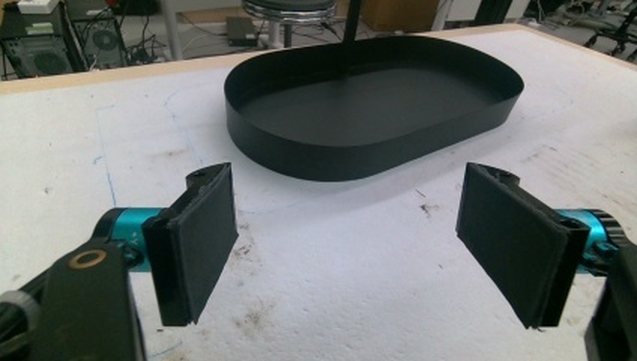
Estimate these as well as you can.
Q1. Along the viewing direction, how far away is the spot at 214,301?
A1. 155 millimetres

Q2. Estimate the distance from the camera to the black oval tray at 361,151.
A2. 216 millimetres

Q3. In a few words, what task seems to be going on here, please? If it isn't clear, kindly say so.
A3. Unclear; nothing is being gripped

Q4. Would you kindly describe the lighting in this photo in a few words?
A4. Bright and fairly even

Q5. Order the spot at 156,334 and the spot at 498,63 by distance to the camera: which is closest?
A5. the spot at 156,334

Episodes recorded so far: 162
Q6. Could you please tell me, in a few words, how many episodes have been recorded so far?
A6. 162 episodes

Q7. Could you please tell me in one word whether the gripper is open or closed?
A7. Open

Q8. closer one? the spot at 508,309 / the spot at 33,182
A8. the spot at 508,309

